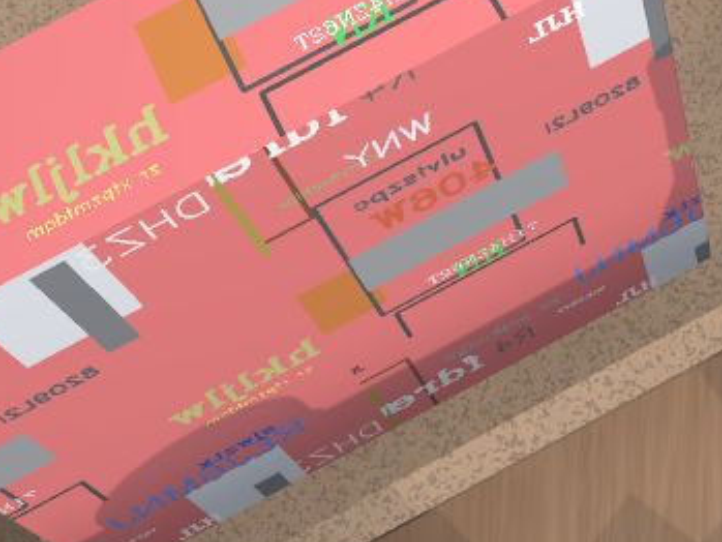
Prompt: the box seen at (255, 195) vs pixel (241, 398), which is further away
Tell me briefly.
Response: It's pixel (241, 398).

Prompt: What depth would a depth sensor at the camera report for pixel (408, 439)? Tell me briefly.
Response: Pixel (408, 439) sits about 53.6cm away.

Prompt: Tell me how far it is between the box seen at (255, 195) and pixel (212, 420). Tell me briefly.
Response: About 10.0cm apart.

